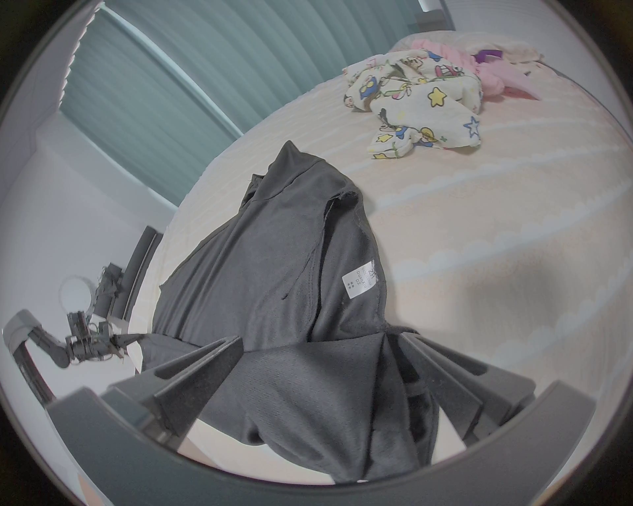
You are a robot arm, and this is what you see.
farther from lens, the point at 223,113 or the point at 468,230:
The point at 223,113
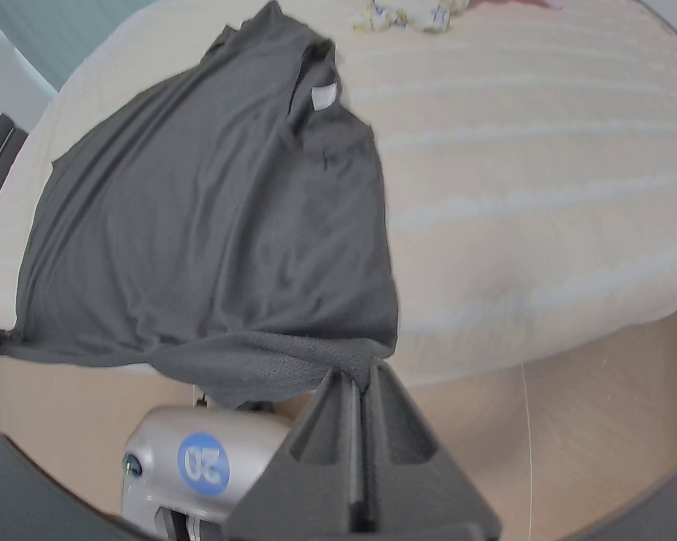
farther from lens, the point at 438,48 or the point at 171,78:
The point at 171,78
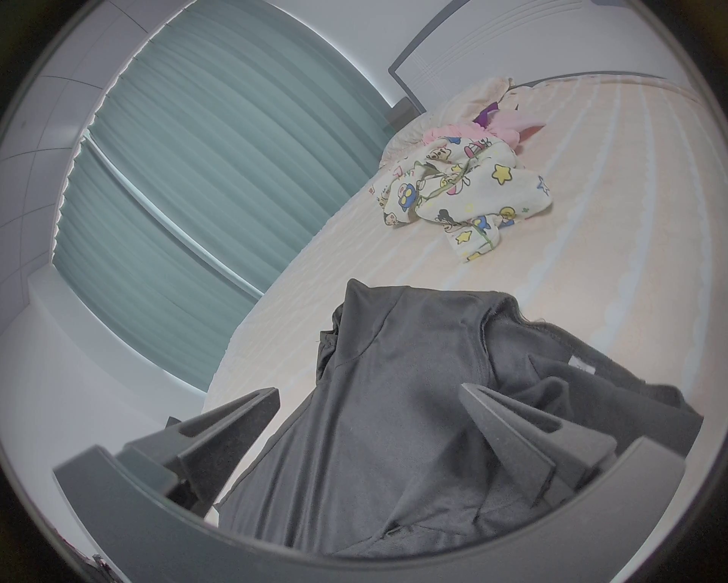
farther from lens, the point at 488,301 or the point at 213,331:
The point at 213,331
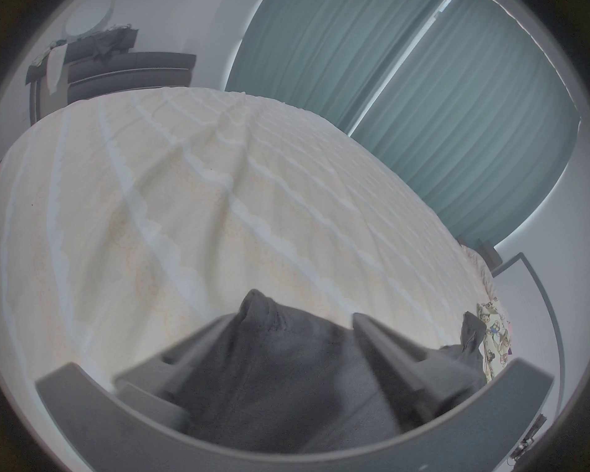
farther from lens, the point at 211,233 or the point at 383,104:
The point at 383,104
